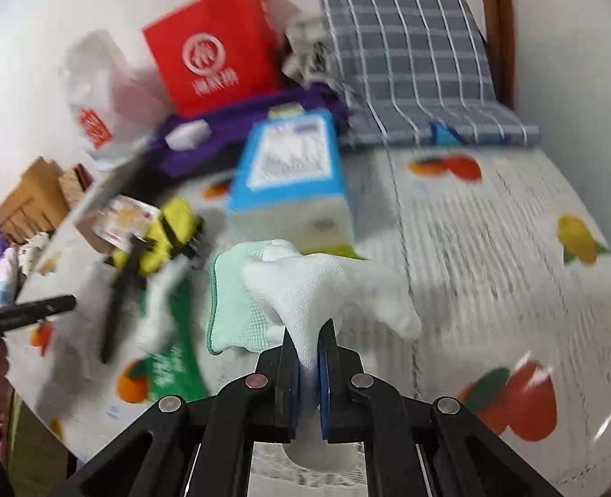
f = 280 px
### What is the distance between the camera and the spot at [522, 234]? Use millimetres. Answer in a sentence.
The distance between the lens and the spot at [522, 234] is 189mm.

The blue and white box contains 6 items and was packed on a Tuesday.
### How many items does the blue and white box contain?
The blue and white box contains 6 items.

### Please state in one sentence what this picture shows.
The picture shows a black two-fingered gripper grasping white fabric over a cluttered table.

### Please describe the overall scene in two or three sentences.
A black gripper holds a piece of white fabric above a table covered with a pale, fruit-patterned cloth. Various items are spread over the table, including a blue and white box, a green packet and something yellow and black. Bags and a grey checked fabric are visible towards the back.

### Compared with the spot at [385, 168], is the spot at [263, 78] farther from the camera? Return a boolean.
True

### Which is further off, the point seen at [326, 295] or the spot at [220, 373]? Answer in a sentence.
Of the pair the point seen at [326, 295] and the spot at [220, 373], the one farther out is the spot at [220, 373].

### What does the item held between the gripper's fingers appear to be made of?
Soft fabric

